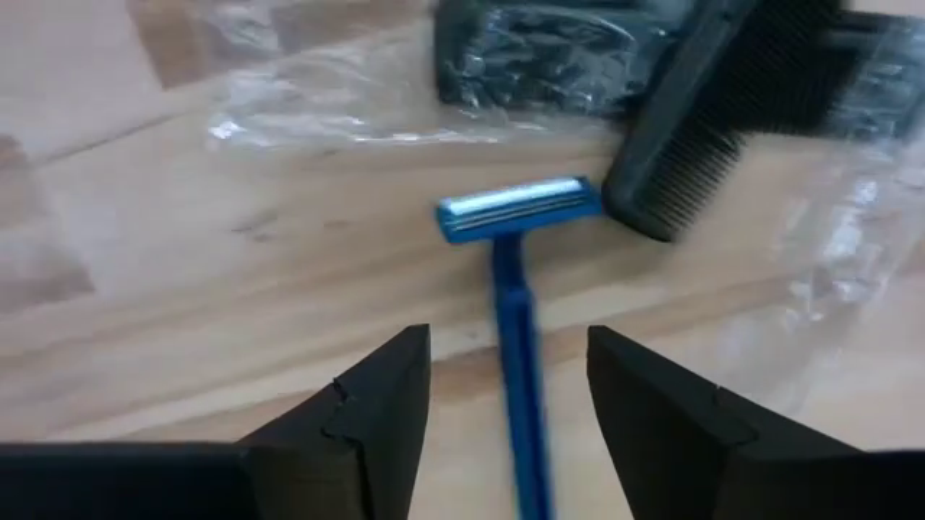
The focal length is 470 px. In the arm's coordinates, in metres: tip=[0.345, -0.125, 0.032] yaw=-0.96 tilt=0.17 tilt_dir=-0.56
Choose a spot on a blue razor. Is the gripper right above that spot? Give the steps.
Blue razor: pixel (509, 295)
Where the gripper would land: (493, 317)
Gap right in the picture ≈ 0.003 m
Gap up in the picture ≈ 0.006 m
Picture right, in the arm's axes = (cos(yaw), sin(yaw)) = (cos(-0.96), sin(-0.96)) = (0.574, -0.819)
Picture up, in the arm's axes = (-sin(yaw), cos(yaw)) = (0.819, 0.574)
Move = gap right * picture right + gap up * picture up = 0.003 * (0.574, -0.819) + 0.006 * (0.819, 0.574) = (0.007, 0.001) m
Target = tip + move = (0.345, -0.125) + (0.007, 0.001) = (0.352, -0.124) m
Length of the move = sqrt(0.007^2 + 0.001^2) = 0.007 m
Lined up (within 0.02 m)? 0.007 < 0.02, so yes
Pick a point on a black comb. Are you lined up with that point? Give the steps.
Black comb: pixel (710, 107)
Where the gripper would land: (493, 317)
Gap right in the picture ≈ 0.049 m
Gap up in the picture ≈ 0.053 m
Picture right, in the arm's axes = (cos(yaw), sin(yaw)) = (cos(-0.96), sin(-0.96)) = (0.574, -0.819)
Picture up, in the arm's axes = (-sin(yaw), cos(yaw)) = (0.819, 0.574)
Move = gap right * picture right + gap up * picture up = 0.049 * (0.574, -0.819) + 0.053 * (0.819, 0.574) = (0.072, -0.010) m
Target = tip + move = (0.345, -0.125) + (0.072, -0.010) = (0.417, -0.135) m
Length of the move = sqrt(0.072^2 + (-0.010)^2) = 0.073 m
Lined up (within 0.02 m)? 0.073 >= 0.02, so no
